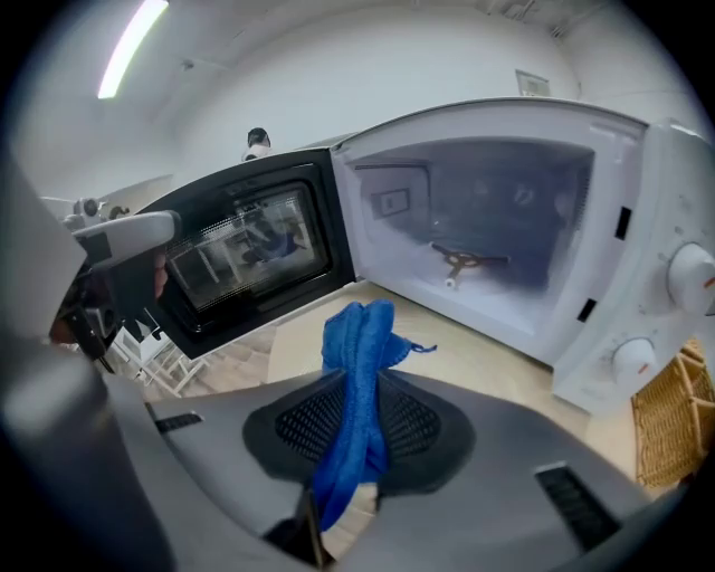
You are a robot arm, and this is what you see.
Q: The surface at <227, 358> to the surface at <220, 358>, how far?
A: 0.087m
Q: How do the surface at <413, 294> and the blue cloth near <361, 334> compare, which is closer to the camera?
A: The blue cloth near <361, 334> is closer.
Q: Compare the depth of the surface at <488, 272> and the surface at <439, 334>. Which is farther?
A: The farther one is the surface at <488, 272>.
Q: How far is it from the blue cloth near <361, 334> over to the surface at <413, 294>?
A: Just about 0.158m.
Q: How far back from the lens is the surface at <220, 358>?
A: It's 1.151m away.
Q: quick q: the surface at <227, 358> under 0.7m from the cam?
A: No.
